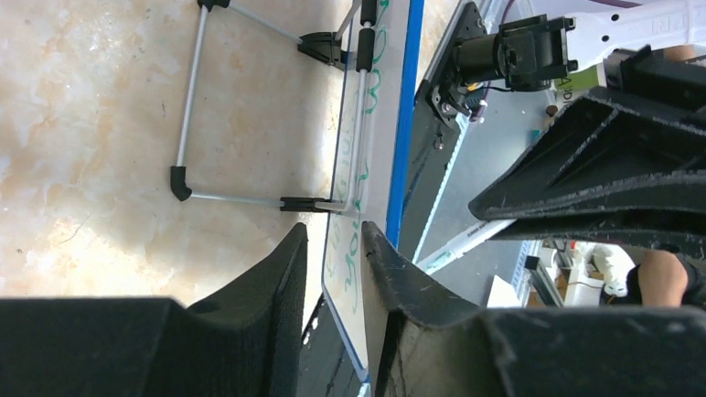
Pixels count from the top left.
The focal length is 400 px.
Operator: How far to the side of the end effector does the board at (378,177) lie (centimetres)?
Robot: right: 2.0 centimeters
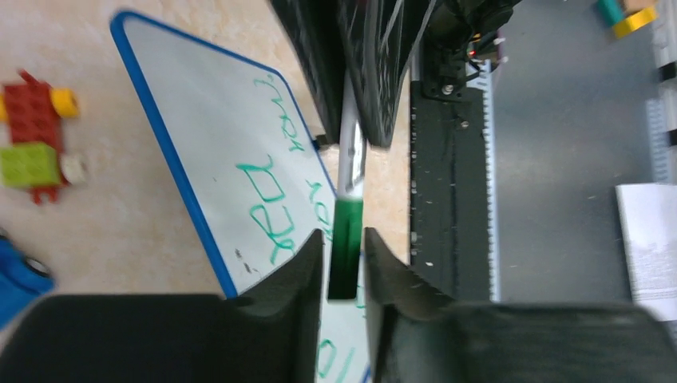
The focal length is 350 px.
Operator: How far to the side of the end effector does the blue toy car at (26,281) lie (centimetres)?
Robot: left: 26.3 centimeters
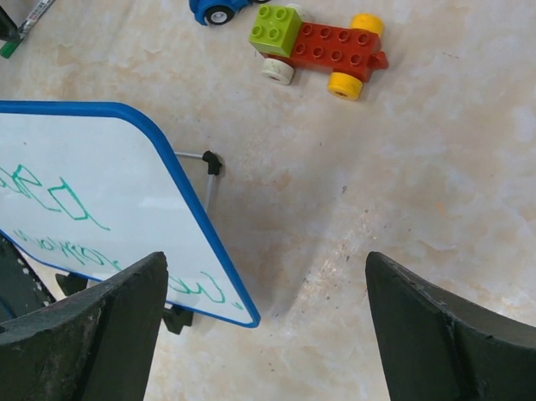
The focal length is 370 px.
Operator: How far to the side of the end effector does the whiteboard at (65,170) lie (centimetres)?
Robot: left: 12.6 centimeters
